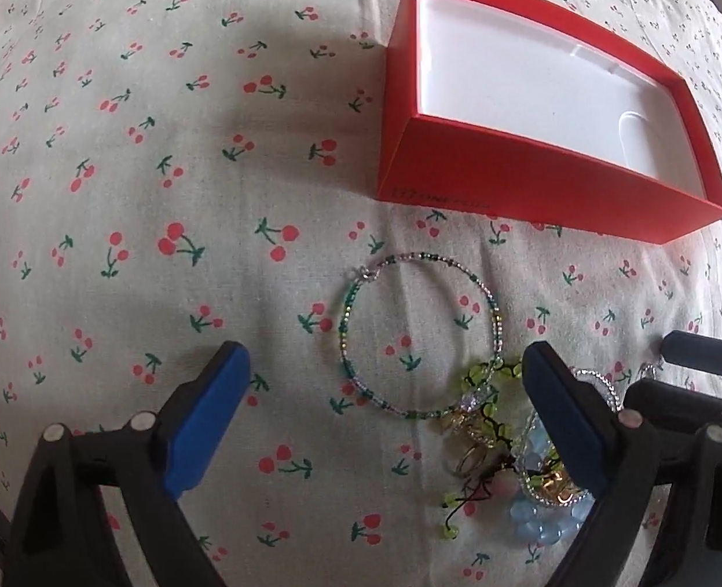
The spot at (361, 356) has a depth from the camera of 124 mm.
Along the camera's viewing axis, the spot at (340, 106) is 140 mm out.
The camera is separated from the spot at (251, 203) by 125 mm.
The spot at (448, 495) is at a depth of 121 mm.
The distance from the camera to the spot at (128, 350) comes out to 112 mm.
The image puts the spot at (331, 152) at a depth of 137 mm.
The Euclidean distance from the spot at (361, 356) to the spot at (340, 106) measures 105 mm.
